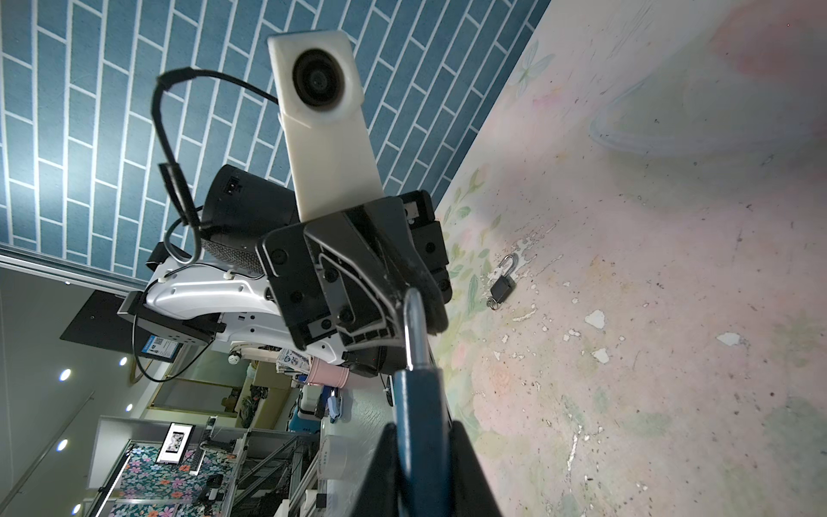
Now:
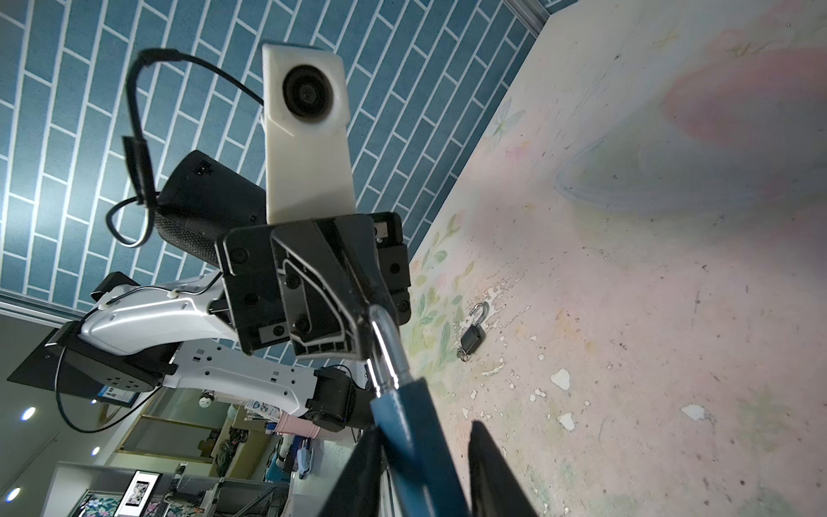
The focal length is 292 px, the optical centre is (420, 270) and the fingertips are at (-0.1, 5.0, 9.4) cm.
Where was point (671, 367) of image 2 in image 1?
[708, 301]
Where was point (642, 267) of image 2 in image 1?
[682, 210]
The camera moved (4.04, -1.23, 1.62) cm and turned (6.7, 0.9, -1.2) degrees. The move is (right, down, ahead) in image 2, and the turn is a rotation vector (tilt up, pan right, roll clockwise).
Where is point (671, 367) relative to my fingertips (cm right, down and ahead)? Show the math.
In image 1: (708, 301)
Lens distortion: small
Without the rotation = (708, 301) rotated by (-6.7, -0.9, 1.2) degrees = (704, 341)
Shift in x = 704 - 671 = 33 px
Pixels from centre = 704 - 420 = 284 px
Depth = (focal length × move right - pixels from centre × move ahead) / shift = (292 × 4.04 - 284 × 1.62) / 33 = (1179.68 - 460.08) / 33 = 719.6 / 33 = 21.8 cm
Right of the camera ≈ 18.8 cm
Down from the camera ≈ 6.7 cm
From the fingertips = (right, down, depth) - fingertips = (18.8, 6.7, 21.8) - (-0.1, 5.0, 9.4) = (18.9, 1.7, 12.4) cm
Between the fingers? no
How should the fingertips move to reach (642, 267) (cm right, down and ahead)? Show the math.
In image 1: (682, 210)
Lens distortion: small
Without the rotation = (682, 210) rotated by (-6.7, -0.9, 1.2) degrees = (671, 251)
Shift in x = 671 - 642 = 29 px
Pixels from centre = 671 - 420 = 251 px
Depth = (focal length × move right - pixels from centre × move ahead) / shift = (292 × 4.04 - 251 × 1.62) / 29 = (1179.68 - 406.62) / 29 = 773.06 / 29 = 26.7 cm
Right of the camera = (x - centre x) × depth / focal length = (642 - 420) × 26.7 / 292 = 20.3 cm
Down from the camera = (y - centre y) × depth / focal length = (267 - 270) × 26.7 / 292 = -0.3 cm
From the fingertips = (right, down, depth) - fingertips = (20.3, -0.3, 26.7) - (-0.1, 5.0, 9.4) = (20.4, -5.3, 17.3) cm
Between the fingers? no
